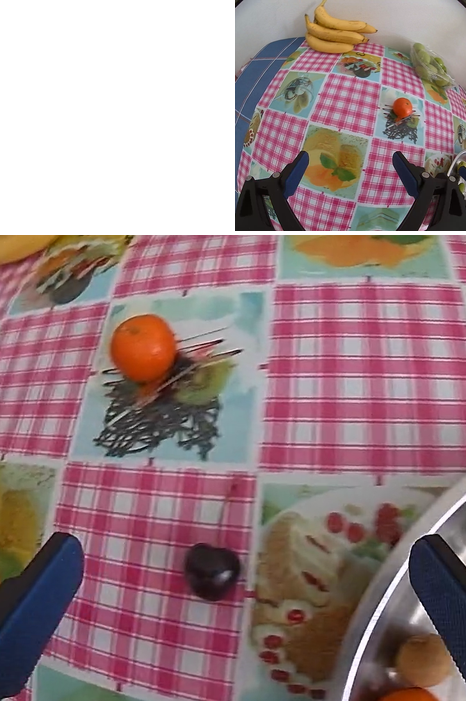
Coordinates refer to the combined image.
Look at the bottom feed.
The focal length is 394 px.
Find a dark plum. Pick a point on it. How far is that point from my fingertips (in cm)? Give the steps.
Where the fingertips would meet: pixel (245, 529), depth: about 12.9 cm
Dark plum: pixel (212, 569), depth: about 16.8 cm
Ahead = object depth - fingertip depth = 16.8 - 12.9 = 3.9 cm
Right of the fingertips: about -1.5 cm
Down from the fingertips: about 3.1 cm
Straight-line distance = sqrt(ahead^2 + right^2 + down^2) = sqrt(3.9^2 + (-1.5)^2 + 3.1^2) = 5.2 cm
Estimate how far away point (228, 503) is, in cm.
19.9
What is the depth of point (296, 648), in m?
0.162
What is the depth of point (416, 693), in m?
0.122
